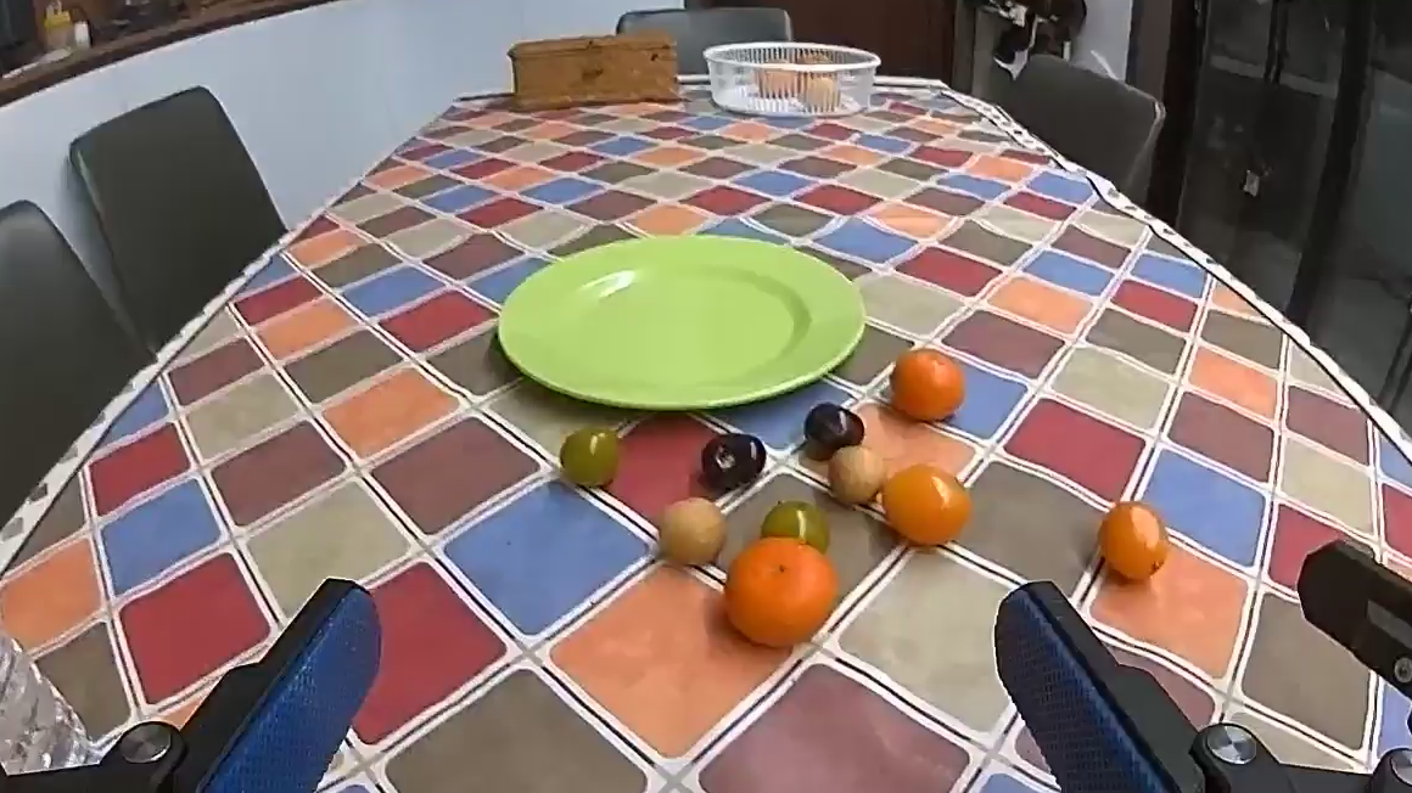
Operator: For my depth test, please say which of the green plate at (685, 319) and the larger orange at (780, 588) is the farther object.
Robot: the green plate
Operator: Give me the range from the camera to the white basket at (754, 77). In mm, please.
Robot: It's roughly 963mm from the lens.
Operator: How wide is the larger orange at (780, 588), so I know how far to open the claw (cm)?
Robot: Around 3.9cm across.
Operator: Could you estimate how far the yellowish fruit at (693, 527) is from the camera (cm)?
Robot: Roughly 29.0cm from the viewpoint.
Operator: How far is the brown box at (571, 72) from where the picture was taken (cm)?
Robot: Estimated at 106.4cm.
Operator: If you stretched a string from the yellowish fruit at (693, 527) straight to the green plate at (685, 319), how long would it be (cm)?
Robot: The distance is about 20.4cm.
